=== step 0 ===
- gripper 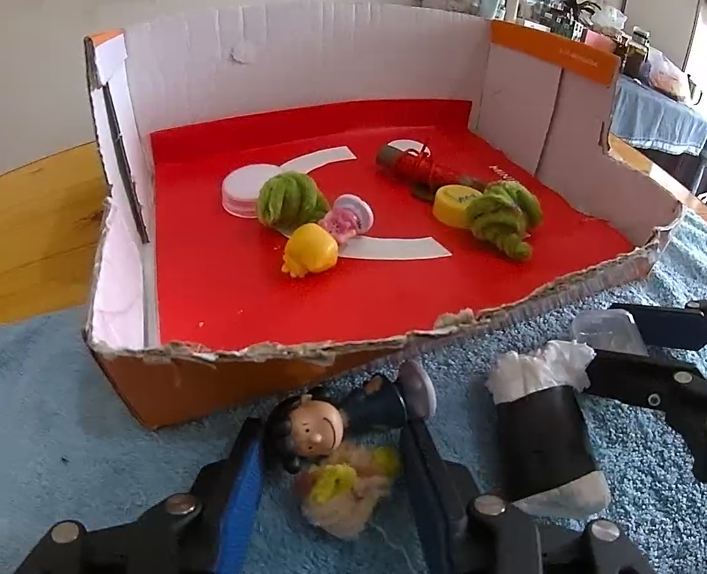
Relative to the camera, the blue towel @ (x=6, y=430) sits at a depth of 106 mm.
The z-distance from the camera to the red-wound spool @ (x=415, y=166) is 237 mm.
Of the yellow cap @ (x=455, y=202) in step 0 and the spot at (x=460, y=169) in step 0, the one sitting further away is the spot at (x=460, y=169) in step 0.
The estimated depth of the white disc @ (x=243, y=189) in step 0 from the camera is 209 mm.
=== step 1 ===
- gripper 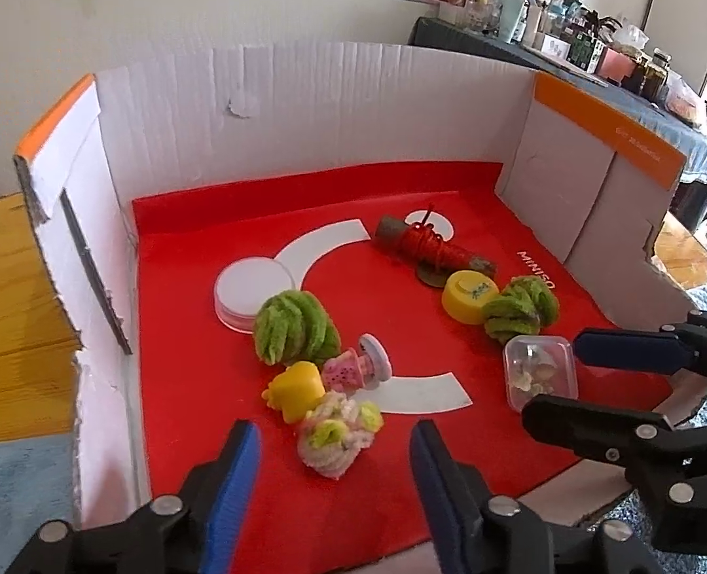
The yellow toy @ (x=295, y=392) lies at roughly 141 mm from the camera.
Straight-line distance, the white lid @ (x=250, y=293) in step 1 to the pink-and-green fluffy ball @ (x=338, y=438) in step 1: 85 mm.
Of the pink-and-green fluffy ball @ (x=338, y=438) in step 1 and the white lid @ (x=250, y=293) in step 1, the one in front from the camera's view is the pink-and-green fluffy ball.
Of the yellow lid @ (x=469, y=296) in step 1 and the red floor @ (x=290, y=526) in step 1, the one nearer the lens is the red floor.
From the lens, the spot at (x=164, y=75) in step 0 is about 211 mm away.
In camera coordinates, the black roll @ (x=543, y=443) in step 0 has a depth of 105 mm.
